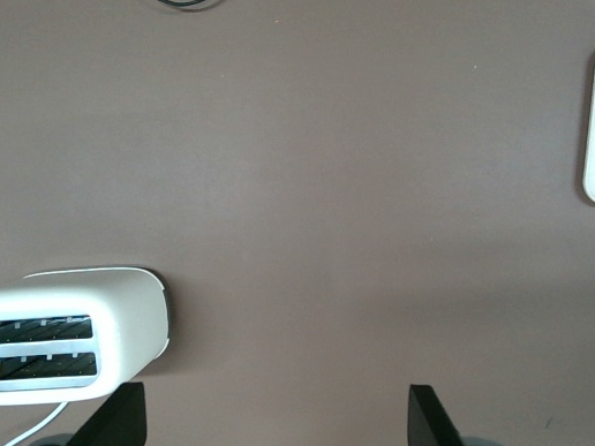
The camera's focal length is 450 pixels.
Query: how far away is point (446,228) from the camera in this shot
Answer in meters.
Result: 0.617
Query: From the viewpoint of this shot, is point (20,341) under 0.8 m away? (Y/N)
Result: Y
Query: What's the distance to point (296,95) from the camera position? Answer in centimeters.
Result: 62.0
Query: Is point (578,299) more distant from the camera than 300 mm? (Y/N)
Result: Y
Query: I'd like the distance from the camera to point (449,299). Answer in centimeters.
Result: 61.9
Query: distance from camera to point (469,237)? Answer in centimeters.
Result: 61.6
